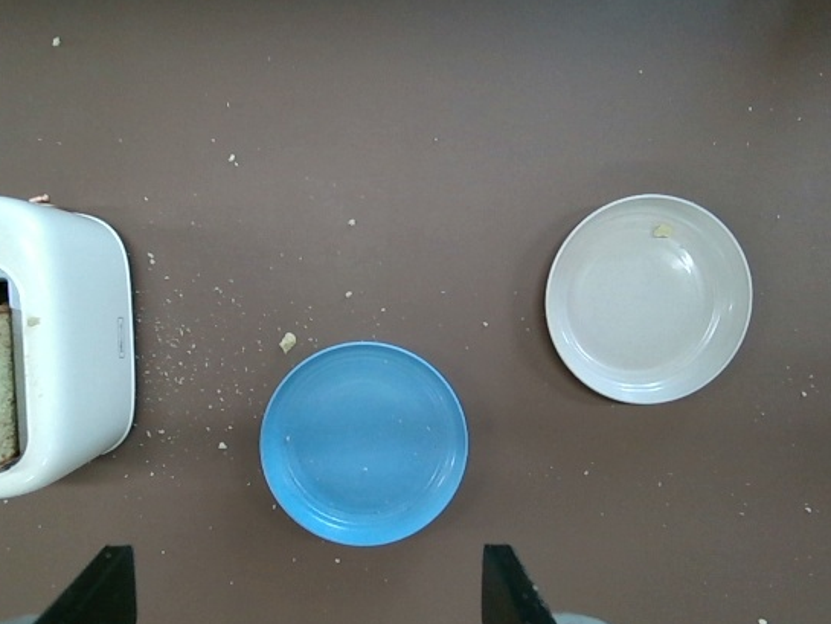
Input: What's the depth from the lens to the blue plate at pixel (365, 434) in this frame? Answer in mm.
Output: Its depth is about 582 millimeters.
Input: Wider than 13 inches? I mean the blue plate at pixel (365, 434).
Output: No
